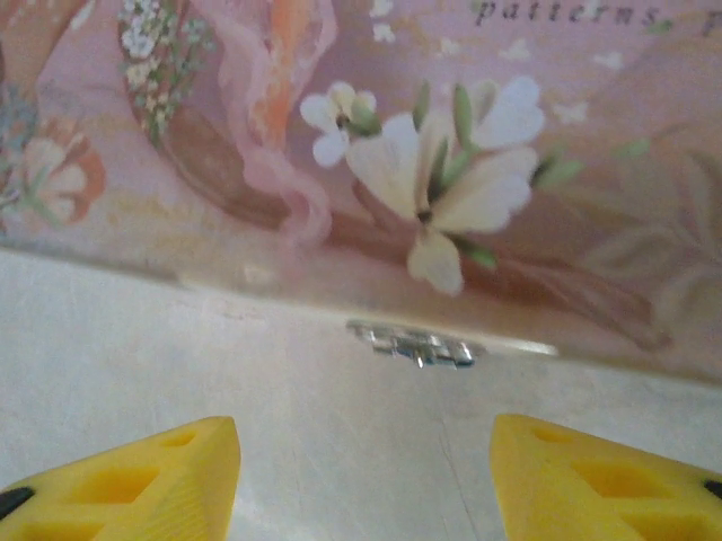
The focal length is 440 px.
**Using depth, how far is the spot at pixel [398, 489] from the spot at pixel [403, 416]?
a. 1.0 inches b. 6.4 inches c. 1.8 inches d. 3.4 inches**
a

**Report the depth value at the spot at pixel [36, 346].
a. 4.5 inches b. 2.8 inches c. 7.0 inches**
c

**What is the depth value of the spot at pixel [675, 431]?
a. 8.4 inches b. 2.1 inches c. 3.3 inches d. 5.3 inches**
d

**Quick one: depth of the spot at pixel [596, 450]?
a. 2.9 inches b. 10.9 inches c. 1.5 inches d. 5.6 inches**
a

**Depth reading at the spot at pixel [398, 489]?
a. 3.7 inches b. 5.9 inches**
b

